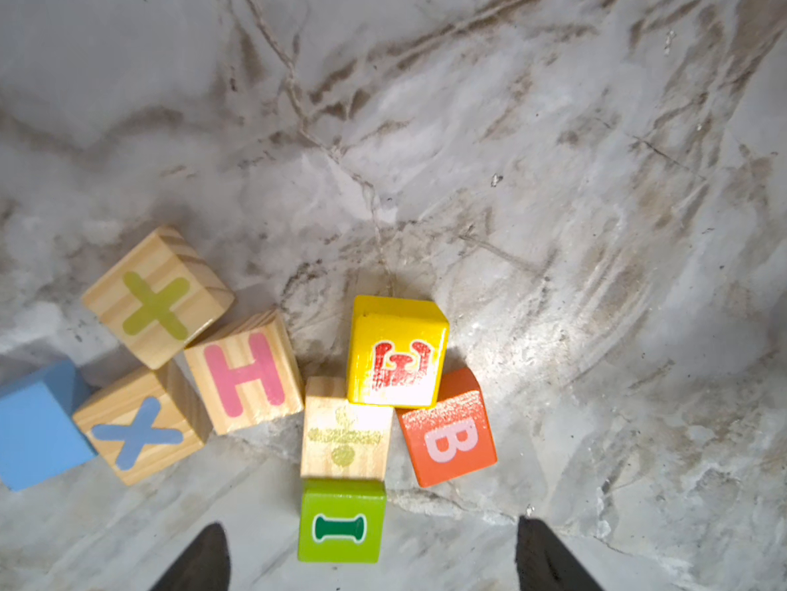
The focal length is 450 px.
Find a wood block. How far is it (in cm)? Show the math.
Location: (242, 362)
Endpoints: (199, 390), (294, 357)
Size in pixels = sqrt((294 - 199)^2 + (390 - 357)^2) = 101 px
Physical size ≈ 3.1 cm
Distance = focal length * physical size / size in pixels = 450 * 3.1 / 101 = 13.8 cm
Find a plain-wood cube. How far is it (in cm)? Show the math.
Location: (144, 420)
Endpoints: (120, 380), (169, 465)
Size in pixels = sqrt((169 - 120)^2 + (465 - 380)^2) = 98 px
Physical size ≈ 3.1 cm
Distance = focal length * physical size / size in pixels = 450 * 3.1 / 98 = 14.2 cm
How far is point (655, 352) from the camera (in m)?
0.168
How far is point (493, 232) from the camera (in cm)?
14.9
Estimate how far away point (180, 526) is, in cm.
16.9
